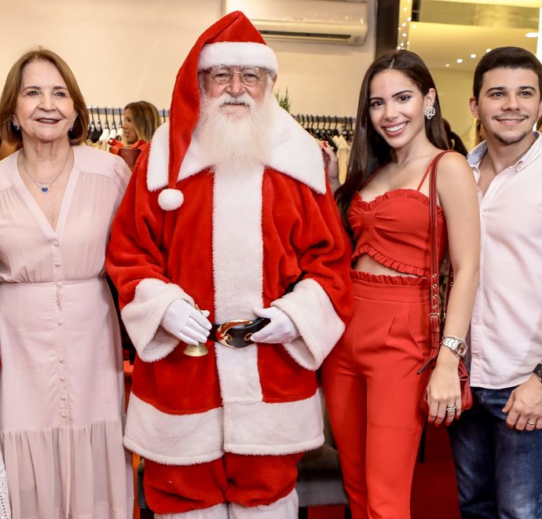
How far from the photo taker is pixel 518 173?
1.70 m

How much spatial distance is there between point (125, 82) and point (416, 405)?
451cm

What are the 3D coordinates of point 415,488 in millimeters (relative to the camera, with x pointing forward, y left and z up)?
(2955, -719, -1143)

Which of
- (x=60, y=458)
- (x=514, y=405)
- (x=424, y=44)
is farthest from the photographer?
(x=424, y=44)

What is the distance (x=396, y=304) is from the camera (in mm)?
1741

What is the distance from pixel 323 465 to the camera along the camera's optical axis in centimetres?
203

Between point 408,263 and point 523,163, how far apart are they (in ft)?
1.42

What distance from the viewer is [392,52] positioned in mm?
1838

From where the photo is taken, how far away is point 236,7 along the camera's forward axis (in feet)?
17.1

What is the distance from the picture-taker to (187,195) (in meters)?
1.78

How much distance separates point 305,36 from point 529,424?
14.9ft

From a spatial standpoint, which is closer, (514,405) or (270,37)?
(514,405)

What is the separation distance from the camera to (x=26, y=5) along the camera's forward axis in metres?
5.13

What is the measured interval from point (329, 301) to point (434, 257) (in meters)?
0.33

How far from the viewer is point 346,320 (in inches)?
71.1

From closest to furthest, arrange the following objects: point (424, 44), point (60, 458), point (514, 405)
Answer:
point (514, 405), point (60, 458), point (424, 44)

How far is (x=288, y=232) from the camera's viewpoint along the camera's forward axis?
70.6 inches

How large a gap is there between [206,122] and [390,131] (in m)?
0.56

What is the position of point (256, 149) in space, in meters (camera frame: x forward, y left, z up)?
(1.79, 0.04, 0.33)

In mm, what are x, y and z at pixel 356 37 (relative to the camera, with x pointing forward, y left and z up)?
(5422, -780, 2033)

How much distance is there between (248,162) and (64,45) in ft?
13.7

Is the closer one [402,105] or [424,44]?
[402,105]
